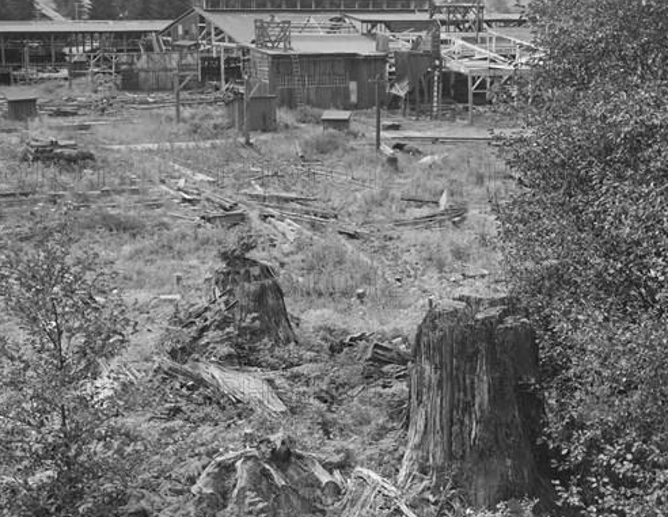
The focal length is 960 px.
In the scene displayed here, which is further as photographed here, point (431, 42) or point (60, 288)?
point (431, 42)

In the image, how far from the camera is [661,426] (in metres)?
6.92

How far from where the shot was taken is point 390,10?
68.5m

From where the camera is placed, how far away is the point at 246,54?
5312 cm

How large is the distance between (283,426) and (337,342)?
2756 mm

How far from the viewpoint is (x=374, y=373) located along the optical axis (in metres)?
11.2

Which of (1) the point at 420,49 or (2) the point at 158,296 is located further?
(1) the point at 420,49

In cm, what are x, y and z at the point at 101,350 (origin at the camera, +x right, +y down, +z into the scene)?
(-189, 75, 782)

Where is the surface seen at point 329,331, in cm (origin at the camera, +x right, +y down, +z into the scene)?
(-6, 101, 1315)

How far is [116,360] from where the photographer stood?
38.5 feet

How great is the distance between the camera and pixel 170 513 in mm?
7921

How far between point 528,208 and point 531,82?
1.55m

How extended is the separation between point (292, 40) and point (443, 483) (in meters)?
44.3

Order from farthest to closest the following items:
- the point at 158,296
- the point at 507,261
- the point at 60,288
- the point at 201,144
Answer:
the point at 201,144, the point at 158,296, the point at 507,261, the point at 60,288

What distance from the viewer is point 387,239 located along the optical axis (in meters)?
20.1

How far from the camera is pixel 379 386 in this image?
35.5 feet

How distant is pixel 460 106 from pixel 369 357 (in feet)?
123

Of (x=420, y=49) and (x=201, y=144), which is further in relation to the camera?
(x=420, y=49)

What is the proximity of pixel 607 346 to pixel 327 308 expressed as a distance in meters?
8.22

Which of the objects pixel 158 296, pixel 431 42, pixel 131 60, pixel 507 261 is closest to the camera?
pixel 507 261

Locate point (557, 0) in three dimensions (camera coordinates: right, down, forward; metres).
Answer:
(2.38, -2.75, 10.17)

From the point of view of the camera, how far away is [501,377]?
26.4ft

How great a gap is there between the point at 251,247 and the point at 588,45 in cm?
537
